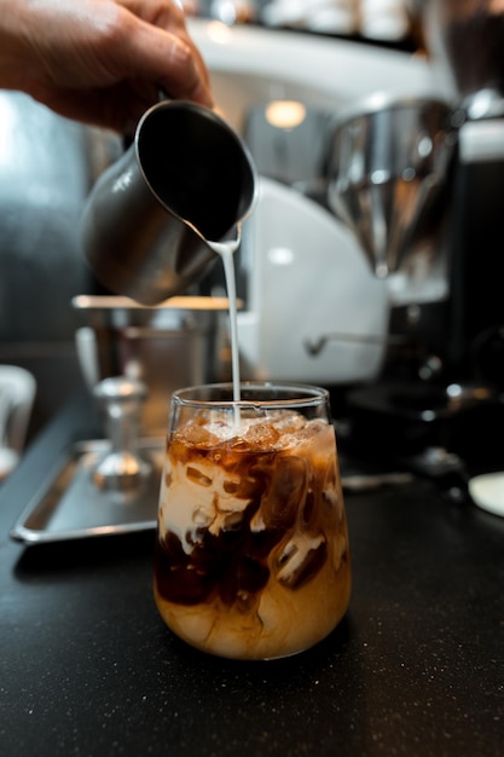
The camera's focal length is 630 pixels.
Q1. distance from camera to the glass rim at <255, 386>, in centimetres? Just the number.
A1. 29.3

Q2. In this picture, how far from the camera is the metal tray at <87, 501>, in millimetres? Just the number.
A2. 399

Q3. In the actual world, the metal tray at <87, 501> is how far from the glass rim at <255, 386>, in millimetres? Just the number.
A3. 167

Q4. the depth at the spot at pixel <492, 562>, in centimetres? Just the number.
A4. 31.8

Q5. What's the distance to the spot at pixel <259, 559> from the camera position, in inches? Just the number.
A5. 9.5

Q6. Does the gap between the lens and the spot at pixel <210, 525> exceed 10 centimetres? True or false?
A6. true

